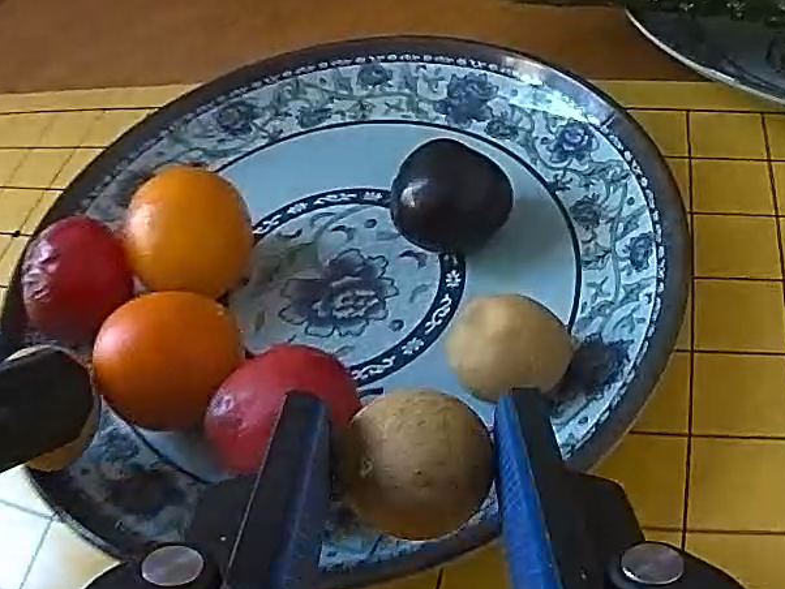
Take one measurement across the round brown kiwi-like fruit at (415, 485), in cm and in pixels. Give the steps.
Real size ≈ 2.3 cm
Edge pixels: (415, 388), (415, 540)
Size in pixels = 540 - 388 = 152 px
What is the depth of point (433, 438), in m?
0.11
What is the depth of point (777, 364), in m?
0.17
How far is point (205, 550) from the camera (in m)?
0.08
